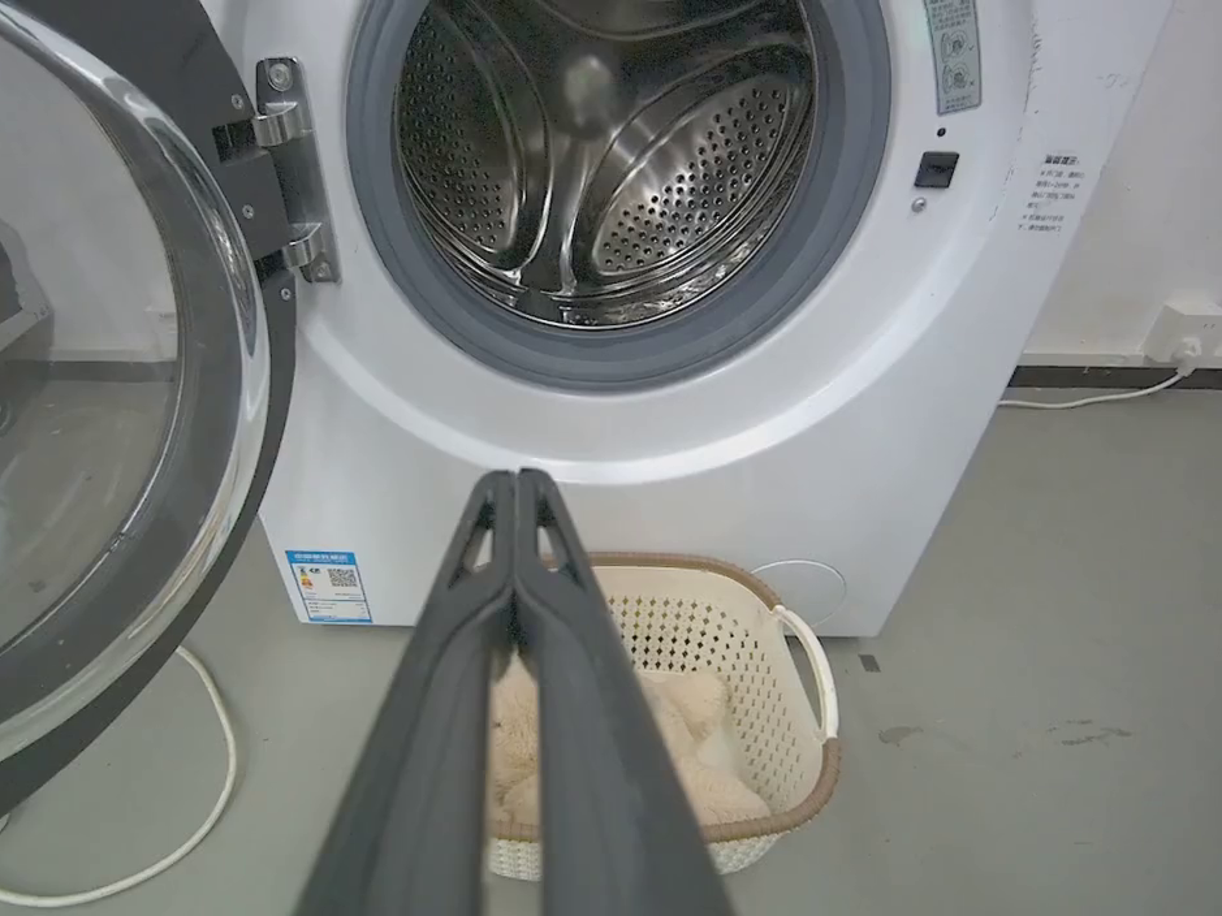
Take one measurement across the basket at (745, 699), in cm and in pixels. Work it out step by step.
Physical size: about 23.4 cm
Edge pixels: (686, 556), (798, 827)
Size in pixels = sqrt((798 - 686)^2 + (827 - 556)^2) = 293 px
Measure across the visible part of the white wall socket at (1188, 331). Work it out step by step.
Physical size: about 10.5 cm
Edge pixels: (1171, 362), (1205, 301)
Size in pixels = sqrt((1205 - 1171)^2 + (362 - 301)^2) = 70 px
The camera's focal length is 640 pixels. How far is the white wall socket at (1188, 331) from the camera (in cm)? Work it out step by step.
Depth = focal length * physical size / size in pixels = 640 * 10.5 / 70 = 96.0 cm
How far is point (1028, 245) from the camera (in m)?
0.40
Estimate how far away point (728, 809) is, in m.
0.46
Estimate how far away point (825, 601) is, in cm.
62.0
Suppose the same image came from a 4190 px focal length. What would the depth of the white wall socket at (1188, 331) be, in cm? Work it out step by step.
Depth = focal length * physical size / size in pixels = 4190 * 10.5 / 70 = 628.5 cm
